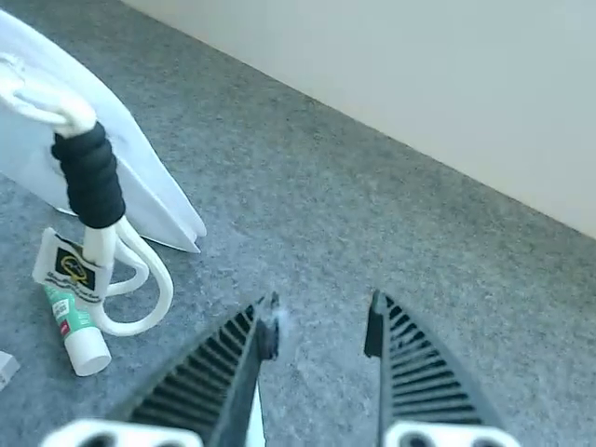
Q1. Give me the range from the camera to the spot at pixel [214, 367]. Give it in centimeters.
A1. 9.5 centimetres.

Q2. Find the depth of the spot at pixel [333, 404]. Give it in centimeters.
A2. 26.5 centimetres.

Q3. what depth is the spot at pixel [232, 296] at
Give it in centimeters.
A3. 30.3 centimetres.

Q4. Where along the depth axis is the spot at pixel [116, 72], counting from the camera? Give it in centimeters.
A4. 46.4 centimetres.

